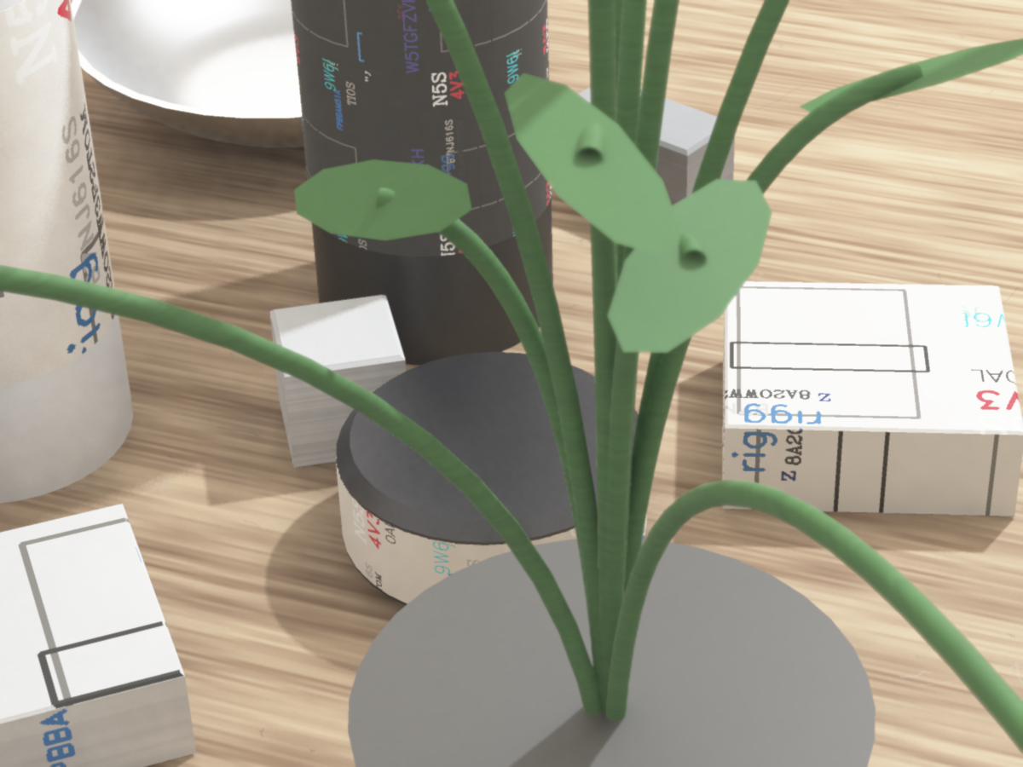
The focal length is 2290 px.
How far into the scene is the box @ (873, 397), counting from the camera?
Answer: 640 mm
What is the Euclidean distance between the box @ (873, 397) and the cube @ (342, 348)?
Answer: 152 mm
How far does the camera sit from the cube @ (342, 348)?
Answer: 659 mm
